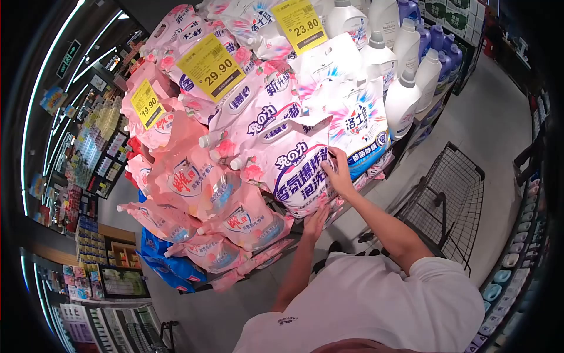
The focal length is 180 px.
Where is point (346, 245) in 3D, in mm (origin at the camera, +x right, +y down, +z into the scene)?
(543, 612, 1392)

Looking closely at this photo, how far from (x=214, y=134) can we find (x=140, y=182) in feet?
1.555

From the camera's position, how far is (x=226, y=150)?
479 mm

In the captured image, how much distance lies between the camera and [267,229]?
0.629m

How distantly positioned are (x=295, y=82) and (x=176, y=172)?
439mm

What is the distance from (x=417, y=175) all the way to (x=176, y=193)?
1862 millimetres

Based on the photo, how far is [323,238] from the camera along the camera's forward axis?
1.454 metres

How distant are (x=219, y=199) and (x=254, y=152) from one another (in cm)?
18.2

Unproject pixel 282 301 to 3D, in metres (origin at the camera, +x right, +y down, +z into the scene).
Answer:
(-0.001, 0.361, 0.416)

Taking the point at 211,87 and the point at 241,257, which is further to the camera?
the point at 241,257

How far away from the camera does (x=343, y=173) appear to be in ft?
1.678

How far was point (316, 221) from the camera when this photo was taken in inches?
24.58

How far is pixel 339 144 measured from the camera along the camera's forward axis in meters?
0.633

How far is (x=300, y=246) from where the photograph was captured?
1.829 ft

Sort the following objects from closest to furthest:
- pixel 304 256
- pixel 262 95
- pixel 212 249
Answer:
pixel 262 95 → pixel 304 256 → pixel 212 249

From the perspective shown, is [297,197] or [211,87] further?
[297,197]

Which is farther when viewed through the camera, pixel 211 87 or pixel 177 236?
pixel 177 236

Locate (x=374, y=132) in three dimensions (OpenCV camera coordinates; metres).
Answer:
(0.344, -0.155, 0.609)

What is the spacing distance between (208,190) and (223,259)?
332mm

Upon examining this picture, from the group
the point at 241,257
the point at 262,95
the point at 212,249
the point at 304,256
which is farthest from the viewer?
the point at 241,257

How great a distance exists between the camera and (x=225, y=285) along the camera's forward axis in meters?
1.030

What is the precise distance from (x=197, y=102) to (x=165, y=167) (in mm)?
241

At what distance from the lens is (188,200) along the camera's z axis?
0.487 m
